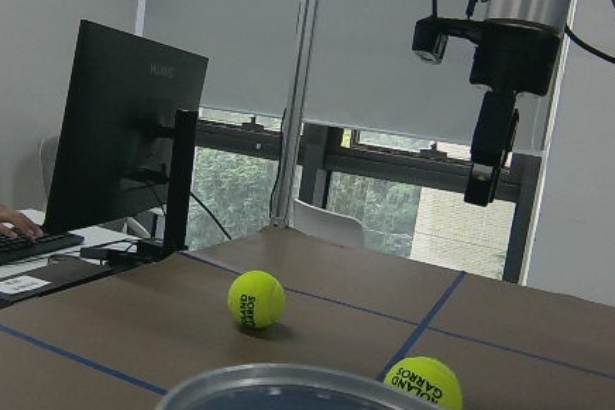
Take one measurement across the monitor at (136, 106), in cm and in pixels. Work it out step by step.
True size ≈ 31.3 cm
Edges: (116, 218), (149, 39)
Apparent size = √((149 − 116)² + (218 − 39)²) = 182 px
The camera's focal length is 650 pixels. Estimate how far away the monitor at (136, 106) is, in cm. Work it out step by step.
Depth = focal length × true size / apparent size = 650 × 31.3 / 182 = 111.8 cm
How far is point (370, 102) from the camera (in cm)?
251.1
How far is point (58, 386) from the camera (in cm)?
56.8
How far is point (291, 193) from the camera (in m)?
1.386
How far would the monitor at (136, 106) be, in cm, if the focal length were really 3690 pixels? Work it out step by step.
Depth = focal length × true size / apparent size = 3690 × 31.3 / 182 = 634.6 cm
